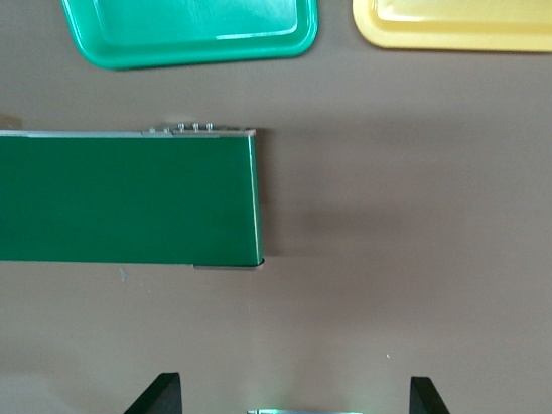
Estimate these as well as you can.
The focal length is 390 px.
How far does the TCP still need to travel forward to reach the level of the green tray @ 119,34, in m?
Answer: 0.284 meters
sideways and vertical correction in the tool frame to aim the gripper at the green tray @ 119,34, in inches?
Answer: left 8.2 inches and up 10.0 inches
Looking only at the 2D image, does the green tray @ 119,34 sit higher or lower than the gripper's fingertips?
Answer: higher
